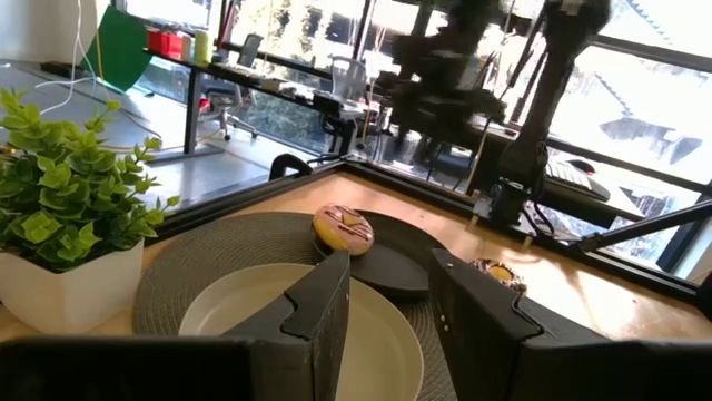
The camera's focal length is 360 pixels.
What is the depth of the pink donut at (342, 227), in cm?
45.4
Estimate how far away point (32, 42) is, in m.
3.810
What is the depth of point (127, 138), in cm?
306.4
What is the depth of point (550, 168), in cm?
111.1
